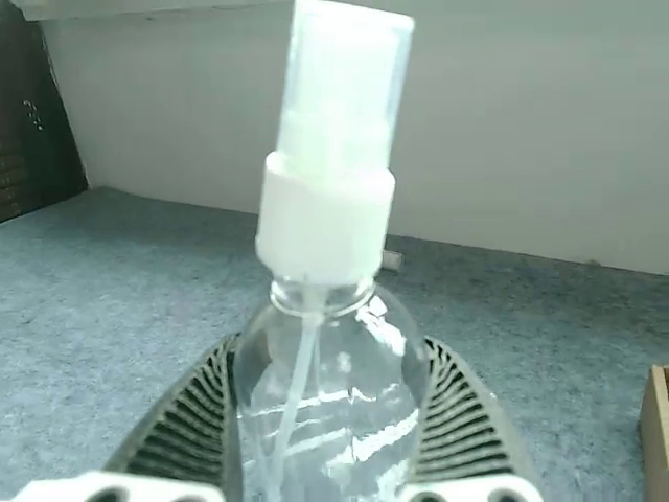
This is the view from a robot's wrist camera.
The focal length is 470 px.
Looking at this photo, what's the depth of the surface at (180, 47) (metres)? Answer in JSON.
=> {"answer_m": 0.549}
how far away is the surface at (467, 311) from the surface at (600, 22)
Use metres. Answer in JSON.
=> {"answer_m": 0.247}
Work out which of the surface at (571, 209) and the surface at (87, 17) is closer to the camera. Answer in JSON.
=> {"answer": "surface at (571, 209)"}
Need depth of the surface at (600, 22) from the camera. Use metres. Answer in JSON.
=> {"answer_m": 0.365}
